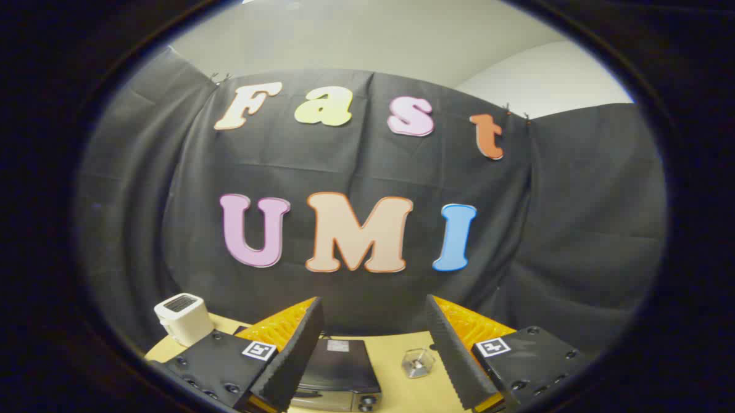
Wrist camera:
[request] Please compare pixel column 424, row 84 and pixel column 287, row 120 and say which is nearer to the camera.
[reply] pixel column 287, row 120
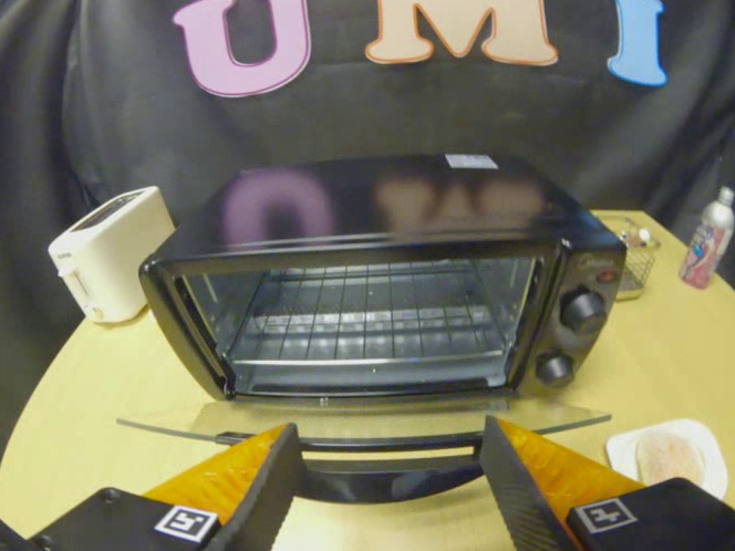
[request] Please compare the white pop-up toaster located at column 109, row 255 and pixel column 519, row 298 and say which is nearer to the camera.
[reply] pixel column 519, row 298
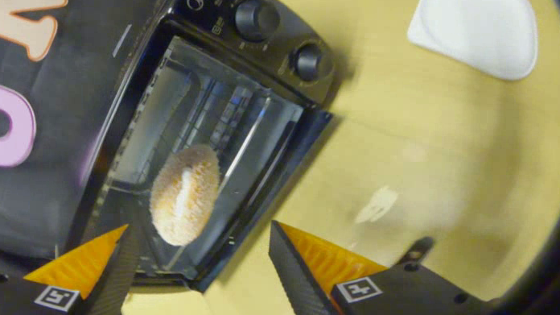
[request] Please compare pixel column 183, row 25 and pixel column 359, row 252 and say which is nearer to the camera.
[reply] pixel column 183, row 25
